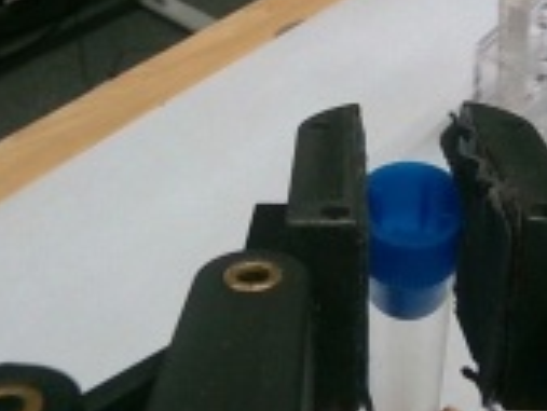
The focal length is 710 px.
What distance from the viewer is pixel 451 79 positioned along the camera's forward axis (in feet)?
1.568

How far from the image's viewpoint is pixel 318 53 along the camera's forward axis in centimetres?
53.4

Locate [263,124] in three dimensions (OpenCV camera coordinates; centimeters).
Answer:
(-0.6, -5.5, 47.7)

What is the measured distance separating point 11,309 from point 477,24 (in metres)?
0.379

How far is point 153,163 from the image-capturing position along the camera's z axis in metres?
0.465

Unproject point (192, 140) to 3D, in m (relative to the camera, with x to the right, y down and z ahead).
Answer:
(-0.053, -0.044, 0.478)

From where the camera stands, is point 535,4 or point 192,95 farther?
point 192,95

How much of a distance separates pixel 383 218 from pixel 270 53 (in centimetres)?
47.3

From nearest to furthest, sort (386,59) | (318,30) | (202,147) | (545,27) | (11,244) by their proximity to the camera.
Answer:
(545,27), (11,244), (202,147), (386,59), (318,30)

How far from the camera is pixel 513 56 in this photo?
36.4 centimetres

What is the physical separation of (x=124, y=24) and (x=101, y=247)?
168.2 centimetres

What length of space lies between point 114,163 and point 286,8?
251 mm

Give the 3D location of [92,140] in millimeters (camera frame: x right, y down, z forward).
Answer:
(-132, -49, 531)

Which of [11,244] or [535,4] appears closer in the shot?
[535,4]

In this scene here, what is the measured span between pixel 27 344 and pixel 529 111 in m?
0.292

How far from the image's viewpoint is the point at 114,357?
355 millimetres

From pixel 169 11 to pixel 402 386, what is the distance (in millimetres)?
1915

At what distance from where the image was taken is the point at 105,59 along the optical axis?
1842mm

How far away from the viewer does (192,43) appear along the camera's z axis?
2.026 ft

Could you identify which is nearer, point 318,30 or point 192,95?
point 192,95

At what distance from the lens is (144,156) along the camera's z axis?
1.551ft

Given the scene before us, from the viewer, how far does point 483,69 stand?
1.297 feet

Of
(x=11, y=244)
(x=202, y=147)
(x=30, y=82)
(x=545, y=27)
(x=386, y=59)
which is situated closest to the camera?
(x=545, y=27)
